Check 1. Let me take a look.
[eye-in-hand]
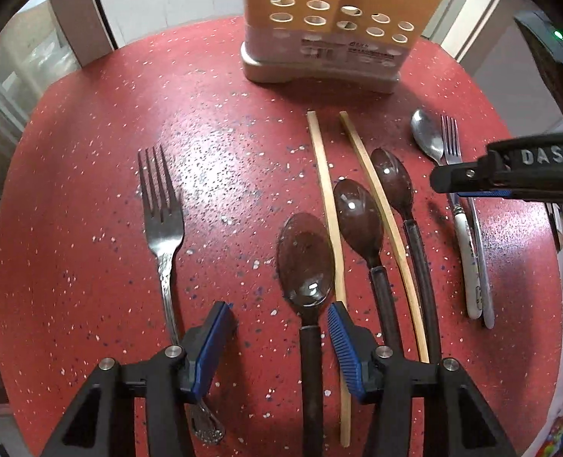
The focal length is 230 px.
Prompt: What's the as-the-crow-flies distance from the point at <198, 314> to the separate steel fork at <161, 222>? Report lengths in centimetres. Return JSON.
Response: {"result_cm": 7.2}

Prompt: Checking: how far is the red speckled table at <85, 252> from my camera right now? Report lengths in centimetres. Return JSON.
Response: {"result_cm": 14.7}

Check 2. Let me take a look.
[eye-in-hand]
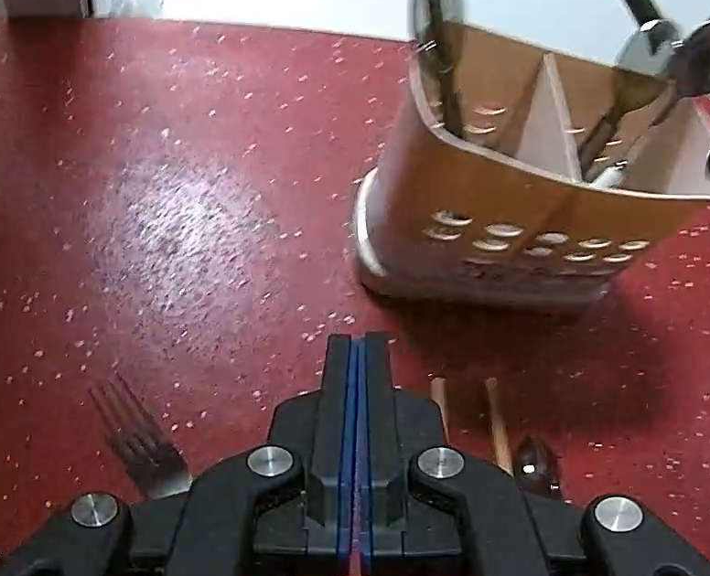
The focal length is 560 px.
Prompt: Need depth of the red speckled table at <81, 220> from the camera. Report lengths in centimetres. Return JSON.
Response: {"result_cm": 37.0}

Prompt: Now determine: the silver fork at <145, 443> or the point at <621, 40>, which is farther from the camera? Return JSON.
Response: {"result": "point at <621, 40>"}

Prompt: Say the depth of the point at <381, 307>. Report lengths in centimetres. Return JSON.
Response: {"result_cm": 39.0}

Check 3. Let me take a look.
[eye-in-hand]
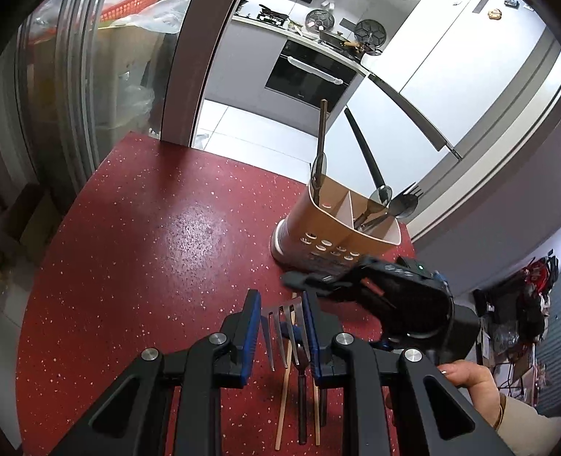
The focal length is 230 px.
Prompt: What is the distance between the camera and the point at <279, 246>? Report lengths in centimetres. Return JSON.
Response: {"result_cm": 24.0}

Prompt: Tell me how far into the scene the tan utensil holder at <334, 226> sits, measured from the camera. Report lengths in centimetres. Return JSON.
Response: {"result_cm": 20.1}

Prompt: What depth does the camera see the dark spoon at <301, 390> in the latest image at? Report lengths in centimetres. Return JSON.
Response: {"result_cm": 17.7}

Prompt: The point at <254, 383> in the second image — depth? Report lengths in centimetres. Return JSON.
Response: {"result_cm": 35.8}

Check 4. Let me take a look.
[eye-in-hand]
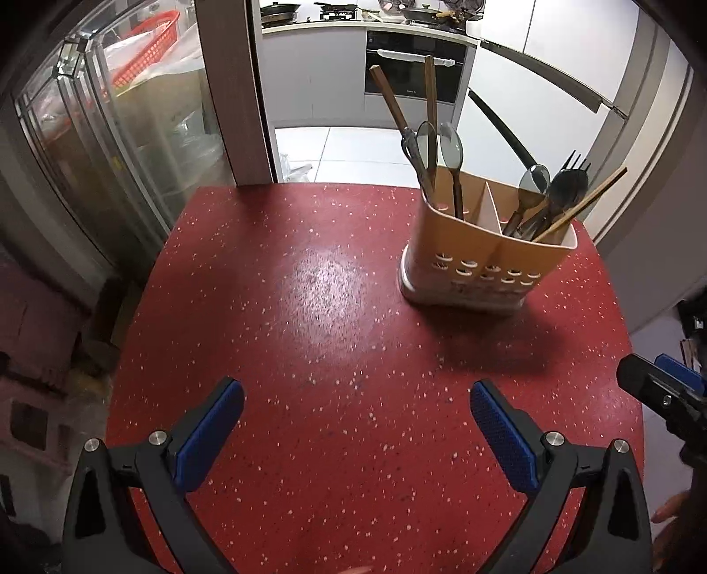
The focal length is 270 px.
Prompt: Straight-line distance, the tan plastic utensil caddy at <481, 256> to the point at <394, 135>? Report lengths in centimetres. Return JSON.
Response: {"result_cm": 171.0}

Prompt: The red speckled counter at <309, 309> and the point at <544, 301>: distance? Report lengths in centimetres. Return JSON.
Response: {"result_cm": 31.0}

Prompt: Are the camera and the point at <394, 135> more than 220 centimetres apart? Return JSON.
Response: {"result": false}

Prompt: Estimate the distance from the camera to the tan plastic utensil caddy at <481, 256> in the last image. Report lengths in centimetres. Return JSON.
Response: {"result_cm": 21.8}

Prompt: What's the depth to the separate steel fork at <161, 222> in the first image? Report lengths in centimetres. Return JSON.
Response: {"result_cm": 15.7}

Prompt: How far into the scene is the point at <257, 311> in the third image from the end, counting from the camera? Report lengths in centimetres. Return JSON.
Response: {"result_cm": 37.4}

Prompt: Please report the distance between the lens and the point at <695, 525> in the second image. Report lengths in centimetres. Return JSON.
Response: {"result_cm": 37.2}

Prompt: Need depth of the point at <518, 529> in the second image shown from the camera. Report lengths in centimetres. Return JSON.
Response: {"result_cm": 7.0}

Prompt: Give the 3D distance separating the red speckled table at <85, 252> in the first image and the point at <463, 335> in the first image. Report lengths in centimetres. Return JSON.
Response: {"result_cm": 34.0}

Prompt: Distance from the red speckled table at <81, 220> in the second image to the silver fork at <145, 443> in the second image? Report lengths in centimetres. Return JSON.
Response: {"result_cm": 16.3}

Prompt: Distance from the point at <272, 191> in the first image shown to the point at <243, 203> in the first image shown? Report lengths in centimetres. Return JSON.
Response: {"result_cm": 2.2}

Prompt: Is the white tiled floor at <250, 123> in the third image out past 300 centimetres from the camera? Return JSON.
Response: {"result": false}

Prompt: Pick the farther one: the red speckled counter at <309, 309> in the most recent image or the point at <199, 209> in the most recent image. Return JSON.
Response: {"result": "point at <199, 209> in the most recent image"}

